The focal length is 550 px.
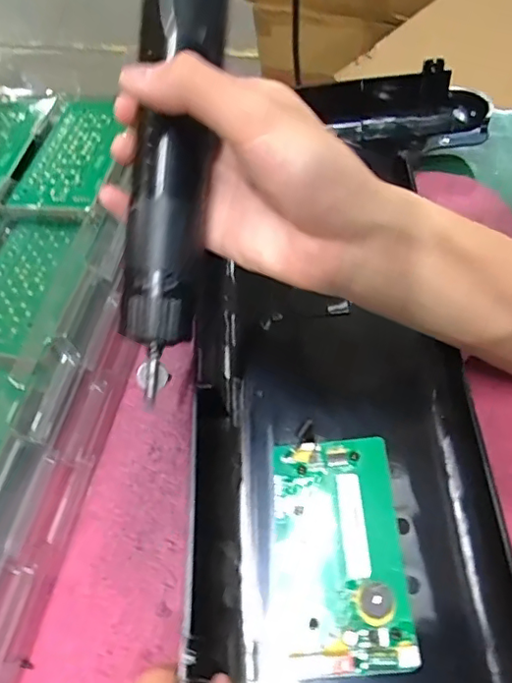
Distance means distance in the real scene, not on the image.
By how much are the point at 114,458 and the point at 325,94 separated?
0.981 ft

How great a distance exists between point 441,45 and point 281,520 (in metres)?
1.139

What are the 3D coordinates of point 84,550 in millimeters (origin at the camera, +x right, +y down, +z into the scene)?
(-87, 107, 292)

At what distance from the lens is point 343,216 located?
0.731 ft

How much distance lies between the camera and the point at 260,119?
0.214 m

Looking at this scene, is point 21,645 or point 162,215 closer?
point 162,215

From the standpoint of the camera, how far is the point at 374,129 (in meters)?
0.419

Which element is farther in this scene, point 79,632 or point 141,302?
point 79,632

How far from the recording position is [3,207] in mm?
367

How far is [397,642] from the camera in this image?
0.788 ft

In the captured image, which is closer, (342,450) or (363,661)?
(363,661)

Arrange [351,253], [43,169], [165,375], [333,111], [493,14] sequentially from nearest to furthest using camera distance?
1. [351,253]
2. [165,375]
3. [43,169]
4. [333,111]
5. [493,14]

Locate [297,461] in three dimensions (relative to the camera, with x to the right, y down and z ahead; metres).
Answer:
(0.022, 0.063, 0.291)

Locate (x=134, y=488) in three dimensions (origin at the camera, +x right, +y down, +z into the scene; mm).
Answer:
(-65, 80, 307)

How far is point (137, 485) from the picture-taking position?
0.308 m

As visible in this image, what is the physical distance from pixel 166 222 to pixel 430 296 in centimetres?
12.3

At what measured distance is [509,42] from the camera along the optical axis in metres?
1.087

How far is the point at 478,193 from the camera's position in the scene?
0.384 metres

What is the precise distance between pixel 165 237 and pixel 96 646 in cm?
19.3

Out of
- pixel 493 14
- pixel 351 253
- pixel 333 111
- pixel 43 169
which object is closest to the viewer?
pixel 351 253

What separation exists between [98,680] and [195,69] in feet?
0.873

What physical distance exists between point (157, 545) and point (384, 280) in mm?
176

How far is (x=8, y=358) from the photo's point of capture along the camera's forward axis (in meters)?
0.316
